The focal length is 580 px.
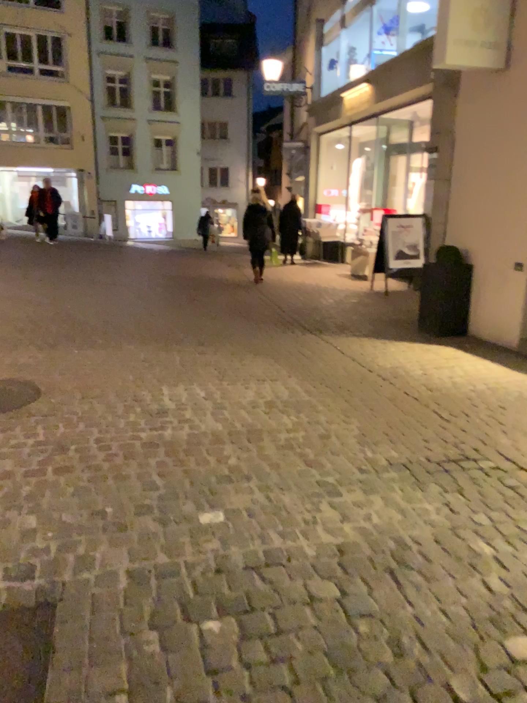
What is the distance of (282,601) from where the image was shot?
73.3 inches

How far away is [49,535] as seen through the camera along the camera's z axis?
7.22 feet

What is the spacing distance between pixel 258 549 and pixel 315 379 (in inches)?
88.0

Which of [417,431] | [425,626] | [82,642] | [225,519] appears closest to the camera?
[82,642]

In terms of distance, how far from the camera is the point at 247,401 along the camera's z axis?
3779 mm

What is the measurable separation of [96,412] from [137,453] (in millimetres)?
651

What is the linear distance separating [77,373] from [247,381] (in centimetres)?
121

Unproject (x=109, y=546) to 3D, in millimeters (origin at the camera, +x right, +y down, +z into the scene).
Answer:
(-563, 747, 2133)

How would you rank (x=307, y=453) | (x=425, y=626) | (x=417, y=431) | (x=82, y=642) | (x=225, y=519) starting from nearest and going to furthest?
1. (x=82, y=642)
2. (x=425, y=626)
3. (x=225, y=519)
4. (x=307, y=453)
5. (x=417, y=431)

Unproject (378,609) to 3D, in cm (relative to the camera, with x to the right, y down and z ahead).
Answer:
(37, 85, 184)

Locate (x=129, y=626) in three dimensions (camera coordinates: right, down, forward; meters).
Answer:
(-0.40, 0.84, 1.73)

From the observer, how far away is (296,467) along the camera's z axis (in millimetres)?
2857

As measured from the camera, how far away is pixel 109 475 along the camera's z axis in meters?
2.70

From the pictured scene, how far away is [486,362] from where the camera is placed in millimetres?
4871

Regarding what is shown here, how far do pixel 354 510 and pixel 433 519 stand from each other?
0.33 m

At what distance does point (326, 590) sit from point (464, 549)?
631mm

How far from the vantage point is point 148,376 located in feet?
13.6

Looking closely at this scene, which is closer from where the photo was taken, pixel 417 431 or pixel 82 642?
pixel 82 642

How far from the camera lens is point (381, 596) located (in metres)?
1.91

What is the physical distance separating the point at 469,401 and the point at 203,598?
269 cm

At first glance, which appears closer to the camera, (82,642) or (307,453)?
(82,642)

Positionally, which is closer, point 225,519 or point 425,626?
point 425,626

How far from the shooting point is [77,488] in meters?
2.56
